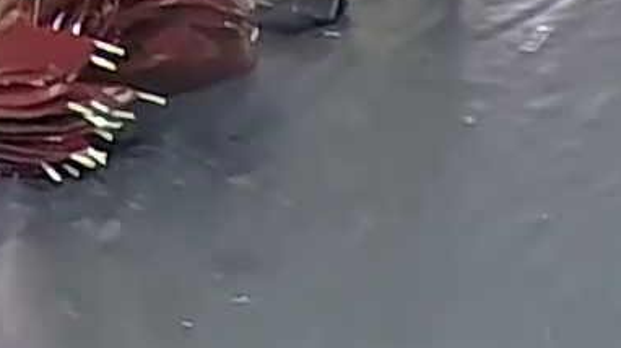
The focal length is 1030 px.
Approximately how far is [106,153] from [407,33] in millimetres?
344

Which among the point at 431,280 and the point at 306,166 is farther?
the point at 306,166

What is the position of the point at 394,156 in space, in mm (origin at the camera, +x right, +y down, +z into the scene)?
(67, -14, 823)

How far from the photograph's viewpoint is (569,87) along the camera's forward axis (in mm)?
910

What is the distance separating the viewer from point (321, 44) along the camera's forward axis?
41.05 inches

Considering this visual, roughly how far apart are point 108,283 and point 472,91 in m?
0.376

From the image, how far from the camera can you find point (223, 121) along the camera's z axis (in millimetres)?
907

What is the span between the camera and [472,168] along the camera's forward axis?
31.16 inches

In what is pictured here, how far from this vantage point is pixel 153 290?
0.692 metres

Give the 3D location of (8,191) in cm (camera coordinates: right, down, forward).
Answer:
(-24.1, 1.3, 82.8)

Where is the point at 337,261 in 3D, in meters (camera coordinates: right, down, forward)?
(0.018, 0.059, 0.709)

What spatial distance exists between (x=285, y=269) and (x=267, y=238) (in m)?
0.041

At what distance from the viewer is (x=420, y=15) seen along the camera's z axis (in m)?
1.062

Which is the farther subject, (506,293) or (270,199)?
(270,199)

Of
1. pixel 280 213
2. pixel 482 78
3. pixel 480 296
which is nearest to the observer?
pixel 480 296

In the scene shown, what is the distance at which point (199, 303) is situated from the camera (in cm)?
68.2

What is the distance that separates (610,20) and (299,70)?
0.324 metres

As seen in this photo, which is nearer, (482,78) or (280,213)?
(280,213)

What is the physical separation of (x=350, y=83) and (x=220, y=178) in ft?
0.595

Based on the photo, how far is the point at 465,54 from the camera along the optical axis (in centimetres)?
98.2

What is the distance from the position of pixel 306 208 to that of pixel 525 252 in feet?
0.559

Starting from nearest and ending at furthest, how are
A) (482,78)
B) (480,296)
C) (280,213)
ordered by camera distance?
(480,296) < (280,213) < (482,78)

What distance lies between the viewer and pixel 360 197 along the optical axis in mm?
783
